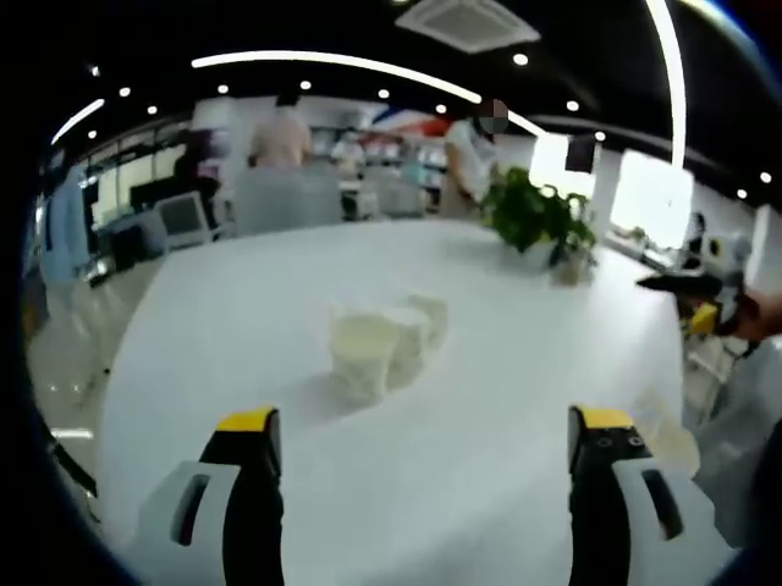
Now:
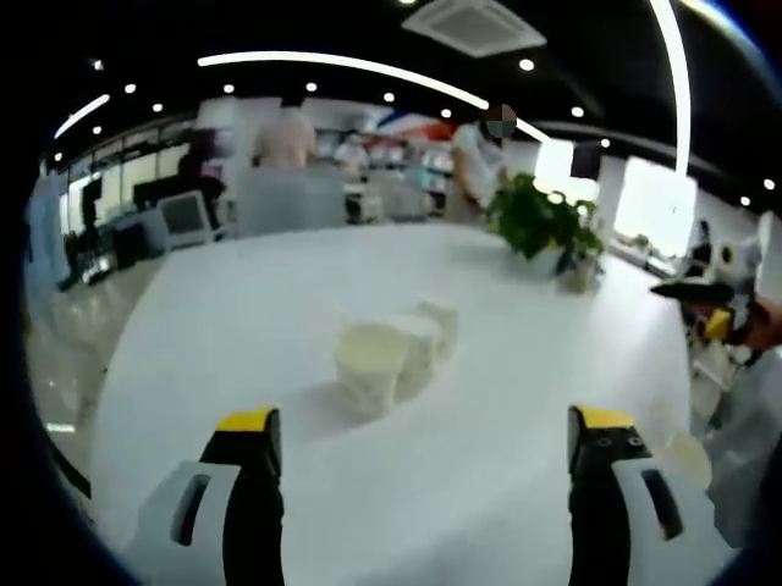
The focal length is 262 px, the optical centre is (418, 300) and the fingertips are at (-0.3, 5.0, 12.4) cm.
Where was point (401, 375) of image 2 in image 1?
[393, 364]
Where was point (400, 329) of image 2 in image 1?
[392, 320]
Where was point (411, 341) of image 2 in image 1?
[401, 331]
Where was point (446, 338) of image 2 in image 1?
[437, 329]
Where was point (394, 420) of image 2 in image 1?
[386, 407]
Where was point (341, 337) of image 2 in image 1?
[335, 328]
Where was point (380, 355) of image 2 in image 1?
[371, 344]
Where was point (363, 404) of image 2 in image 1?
[357, 391]
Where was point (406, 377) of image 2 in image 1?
[398, 366]
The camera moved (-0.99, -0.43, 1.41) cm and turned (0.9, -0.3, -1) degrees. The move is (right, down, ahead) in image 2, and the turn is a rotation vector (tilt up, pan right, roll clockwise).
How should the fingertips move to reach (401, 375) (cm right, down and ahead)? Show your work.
Same point in image 1: (393, 364)
Lens distortion: small
Corrected for the turn = (393, 364) rotated by (-0.9, 0.3, 1) degrees = (393, 368)
Shift in x = 393 - 401 = -8 px, too small to triangulate
Depth by eye: about 27.2 cm
Right of the camera: about -1.8 cm
Down from the camera: about 8.0 cm
From the fingertips = (right, down, depth) - fingertips = (-1.8, 8.0, 27.2) - (-0.3, 5.0, 12.4) = (-1.5, 3.0, 14.8) cm
Between the fingers? no
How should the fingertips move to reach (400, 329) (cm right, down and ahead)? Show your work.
Same point in image 1: (392, 320)
Lens distortion: small
Corrected for the turn = (392, 320) rotated by (-0.9, 0.3, 1) degrees = (393, 324)
Shift in x = 393 - 400 = -7 px, too small to triangulate
Depth by eye: about 27.0 cm
Right of the camera = (x - centre x) * depth / focal length = (400 - 418) * 27.0 / 262 = -1.9 cm
Down from the camera = (y - centre y) * depth / focal length = (329 - 300) * 27.0 / 262 = 3.0 cm
From the fingertips = (right, down, depth) - fingertips = (-1.9, 3.0, 27.0) - (-0.3, 5.0, 12.4) = (-1.6, -2.0, 14.6) cm
Between the fingers? no
